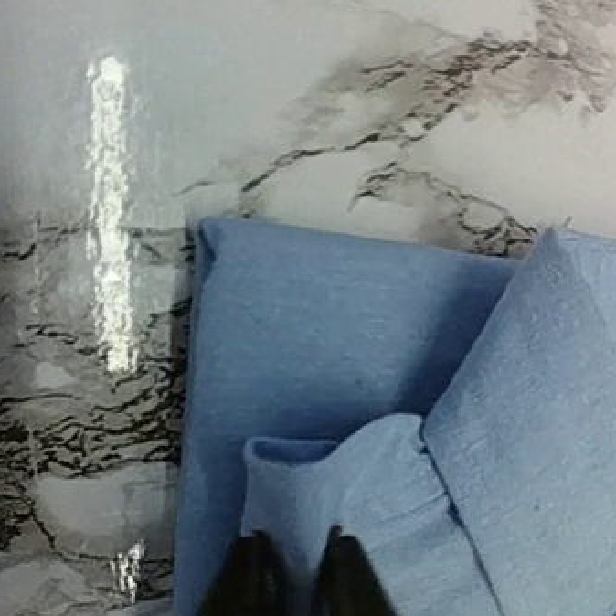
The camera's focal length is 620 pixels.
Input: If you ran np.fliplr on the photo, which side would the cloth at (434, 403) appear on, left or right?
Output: left
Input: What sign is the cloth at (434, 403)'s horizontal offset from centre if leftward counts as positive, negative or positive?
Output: negative
